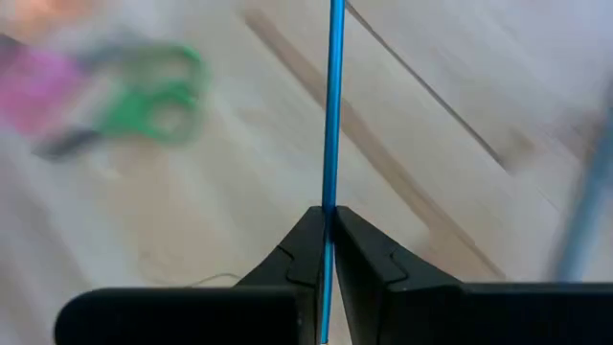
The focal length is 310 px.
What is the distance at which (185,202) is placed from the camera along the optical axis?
18.1 centimetres

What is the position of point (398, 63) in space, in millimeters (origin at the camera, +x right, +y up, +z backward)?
(47, 53, -156)

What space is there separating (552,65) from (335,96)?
11.1 cm

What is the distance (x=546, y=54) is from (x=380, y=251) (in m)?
0.13

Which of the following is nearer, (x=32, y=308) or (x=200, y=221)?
(x=200, y=221)

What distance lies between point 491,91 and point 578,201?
61 mm

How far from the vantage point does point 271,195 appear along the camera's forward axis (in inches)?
6.66

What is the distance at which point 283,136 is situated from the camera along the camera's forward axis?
169mm

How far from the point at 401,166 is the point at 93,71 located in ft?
0.66

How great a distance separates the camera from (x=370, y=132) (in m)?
0.16

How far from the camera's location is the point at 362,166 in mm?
158

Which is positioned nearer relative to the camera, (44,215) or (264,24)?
(264,24)

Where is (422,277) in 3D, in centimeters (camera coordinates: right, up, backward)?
(2.3, -2.1, -6.2)

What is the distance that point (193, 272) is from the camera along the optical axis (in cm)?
17.9

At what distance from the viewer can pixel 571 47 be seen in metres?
0.14

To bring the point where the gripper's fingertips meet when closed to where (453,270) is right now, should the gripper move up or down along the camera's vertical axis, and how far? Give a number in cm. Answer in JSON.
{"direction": "down", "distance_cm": 2.9}

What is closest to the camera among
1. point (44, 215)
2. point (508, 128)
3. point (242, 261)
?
point (508, 128)

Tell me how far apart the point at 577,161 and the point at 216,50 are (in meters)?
0.19

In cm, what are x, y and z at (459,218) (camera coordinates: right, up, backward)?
(7.3, -2.3, -14.7)

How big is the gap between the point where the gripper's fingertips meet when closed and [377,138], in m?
0.06

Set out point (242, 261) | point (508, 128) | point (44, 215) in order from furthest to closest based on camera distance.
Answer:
point (44, 215) → point (242, 261) → point (508, 128)

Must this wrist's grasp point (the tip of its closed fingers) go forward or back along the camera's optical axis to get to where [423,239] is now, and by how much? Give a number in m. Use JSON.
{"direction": "forward", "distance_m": 0.041}

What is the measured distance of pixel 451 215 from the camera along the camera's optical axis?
148mm

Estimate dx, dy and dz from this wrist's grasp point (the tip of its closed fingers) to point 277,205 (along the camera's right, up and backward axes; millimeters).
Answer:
(-25, -1, -59)

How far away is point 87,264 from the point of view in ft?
0.65

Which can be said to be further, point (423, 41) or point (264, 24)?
point (264, 24)

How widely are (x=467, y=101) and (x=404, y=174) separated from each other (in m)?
0.05
